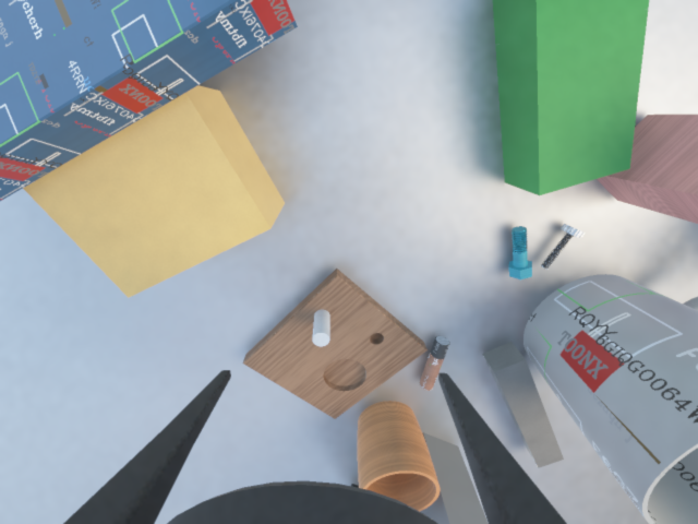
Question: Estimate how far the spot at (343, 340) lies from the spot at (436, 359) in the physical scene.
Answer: About 0.069 metres

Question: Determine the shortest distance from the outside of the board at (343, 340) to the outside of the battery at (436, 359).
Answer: About 0.005 metres

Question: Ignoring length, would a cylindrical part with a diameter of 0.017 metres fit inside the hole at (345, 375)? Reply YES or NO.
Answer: YES

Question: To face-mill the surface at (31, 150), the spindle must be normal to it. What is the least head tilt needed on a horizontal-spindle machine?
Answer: About 26°

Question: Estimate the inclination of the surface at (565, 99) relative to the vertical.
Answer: About 90°

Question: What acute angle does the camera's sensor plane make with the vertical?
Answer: About 64°

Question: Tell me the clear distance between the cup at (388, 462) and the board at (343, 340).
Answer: About 0.017 metres

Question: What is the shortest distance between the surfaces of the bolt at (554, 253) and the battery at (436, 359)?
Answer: About 0.076 metres

